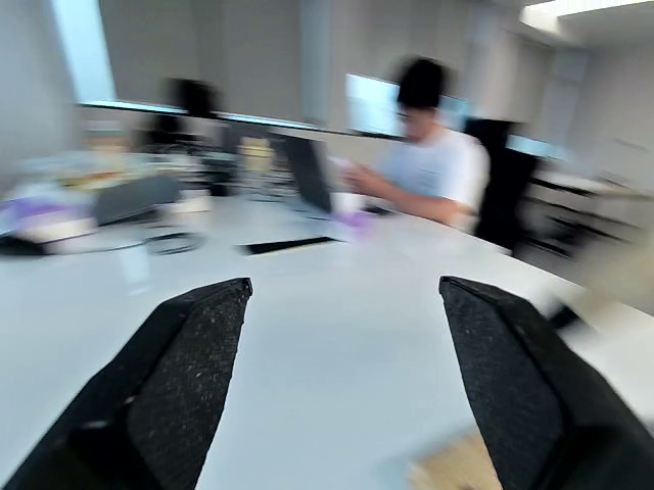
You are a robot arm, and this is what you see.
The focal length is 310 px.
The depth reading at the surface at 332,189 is 0.895 meters.
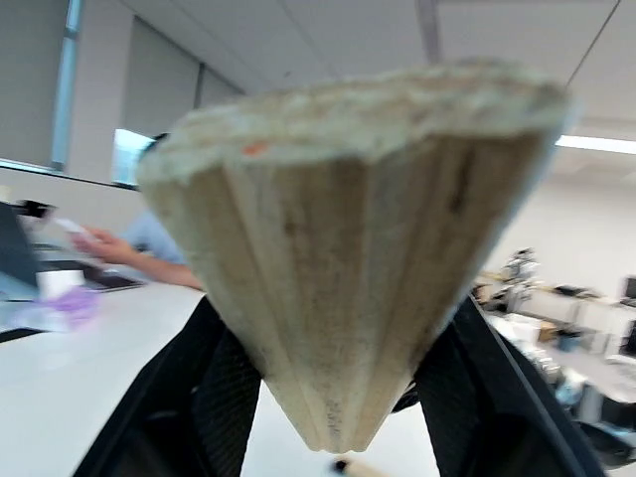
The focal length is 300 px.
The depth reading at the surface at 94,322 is 0.673 meters.
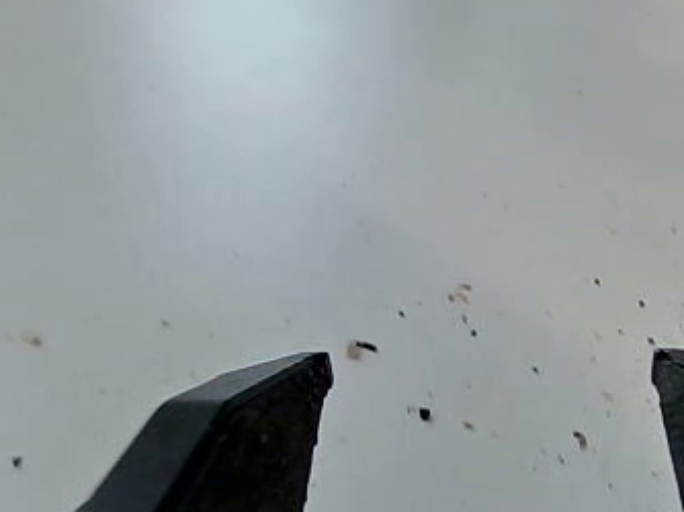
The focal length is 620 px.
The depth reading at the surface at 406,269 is 0.163 meters.
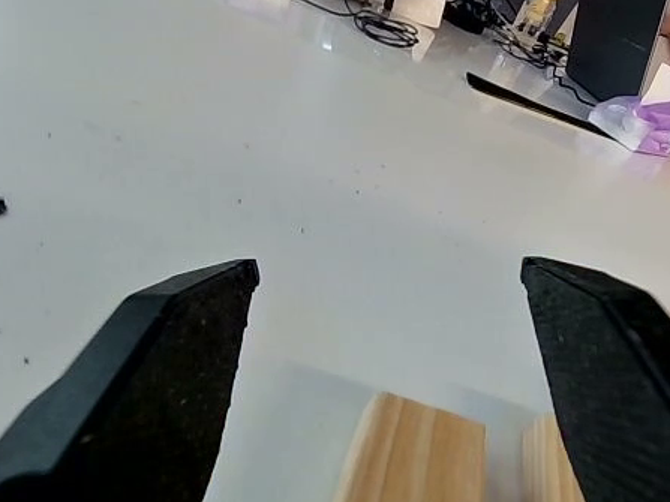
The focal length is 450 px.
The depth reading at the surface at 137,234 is 0.173 meters.
